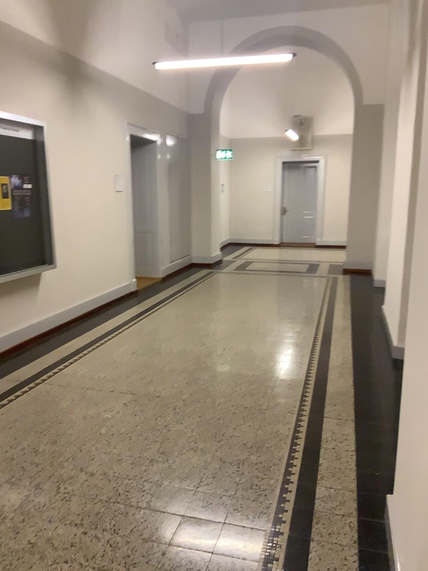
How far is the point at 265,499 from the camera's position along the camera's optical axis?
235 centimetres

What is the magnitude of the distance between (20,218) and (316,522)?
3.63 metres

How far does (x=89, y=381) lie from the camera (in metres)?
3.79

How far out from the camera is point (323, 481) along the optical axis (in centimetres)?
249

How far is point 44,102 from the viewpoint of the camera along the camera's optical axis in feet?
15.6

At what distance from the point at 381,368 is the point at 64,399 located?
2.57 metres

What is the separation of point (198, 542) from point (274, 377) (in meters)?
1.94

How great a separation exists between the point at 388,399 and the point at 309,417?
66cm

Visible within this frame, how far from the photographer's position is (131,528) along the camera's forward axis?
2.15 metres

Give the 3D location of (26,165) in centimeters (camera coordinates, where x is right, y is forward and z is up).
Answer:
(-176, 448, 108)

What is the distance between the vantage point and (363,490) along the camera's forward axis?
243 cm

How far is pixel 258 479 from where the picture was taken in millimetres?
2512

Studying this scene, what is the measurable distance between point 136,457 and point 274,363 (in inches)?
69.5

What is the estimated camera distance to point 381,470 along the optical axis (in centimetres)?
252

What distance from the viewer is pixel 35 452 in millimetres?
2777

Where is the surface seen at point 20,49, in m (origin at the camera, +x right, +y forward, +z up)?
(-1.79, 4.39, 2.13)

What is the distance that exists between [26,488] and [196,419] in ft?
3.70

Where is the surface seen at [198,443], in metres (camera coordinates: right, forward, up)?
(-0.09, 2.87, -1.00)
